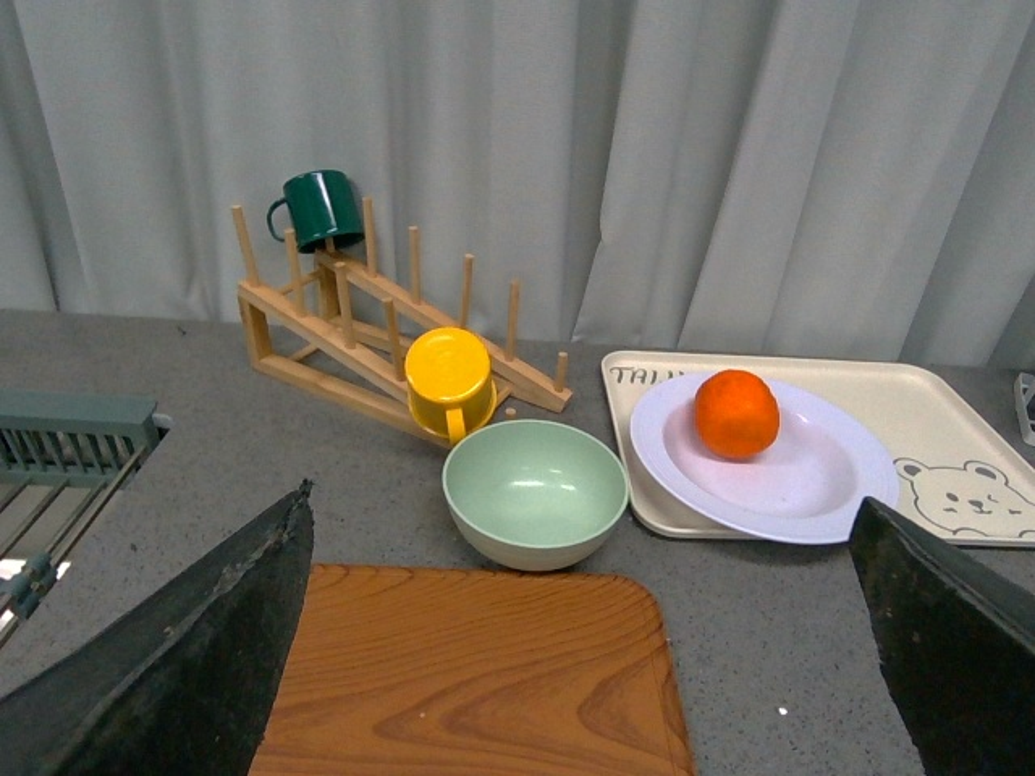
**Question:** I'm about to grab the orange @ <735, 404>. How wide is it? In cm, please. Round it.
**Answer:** 7 cm

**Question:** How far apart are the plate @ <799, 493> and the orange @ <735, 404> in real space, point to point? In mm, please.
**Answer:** 96 mm

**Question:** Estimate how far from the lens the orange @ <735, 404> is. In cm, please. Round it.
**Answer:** 56 cm

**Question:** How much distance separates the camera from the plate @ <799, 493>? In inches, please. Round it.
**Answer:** 22 in

